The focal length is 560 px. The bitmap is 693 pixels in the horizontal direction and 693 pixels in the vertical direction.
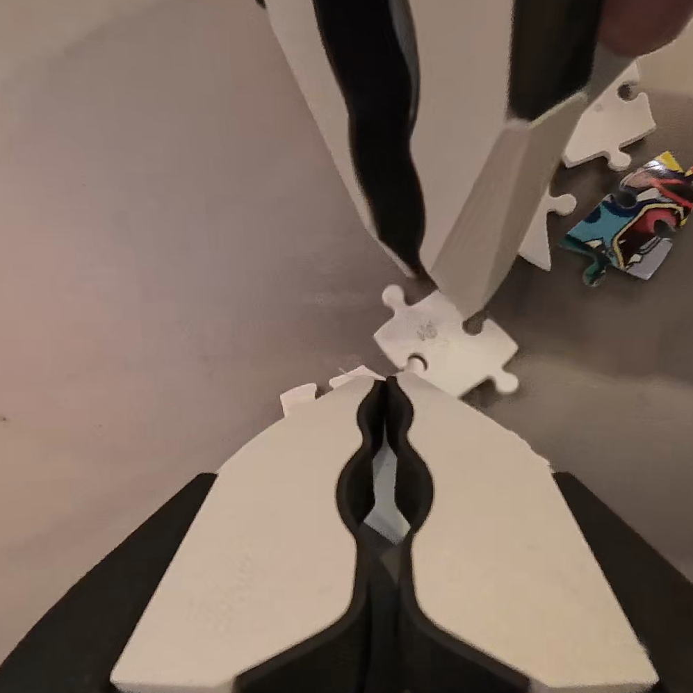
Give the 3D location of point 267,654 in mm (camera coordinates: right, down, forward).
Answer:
(-9, 37, 62)

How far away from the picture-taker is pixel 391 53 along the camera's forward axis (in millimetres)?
116

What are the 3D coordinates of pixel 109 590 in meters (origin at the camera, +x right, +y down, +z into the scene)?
(-0.031, 0.033, 0.072)

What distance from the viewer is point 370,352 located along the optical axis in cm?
15.0

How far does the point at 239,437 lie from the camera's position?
0.146m

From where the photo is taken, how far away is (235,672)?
0.060m

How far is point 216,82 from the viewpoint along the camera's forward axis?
0.173m

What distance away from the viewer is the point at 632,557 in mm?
72

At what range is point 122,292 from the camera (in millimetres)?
158

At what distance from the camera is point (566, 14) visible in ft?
0.225

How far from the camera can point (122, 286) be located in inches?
6.24
